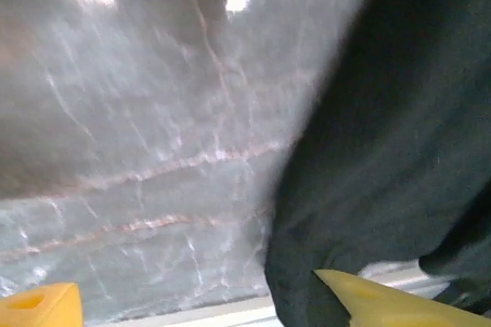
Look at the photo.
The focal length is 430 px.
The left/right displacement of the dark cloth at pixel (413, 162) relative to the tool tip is 7.0 cm to the right.
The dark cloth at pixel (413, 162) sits 13.6 cm from the camera.
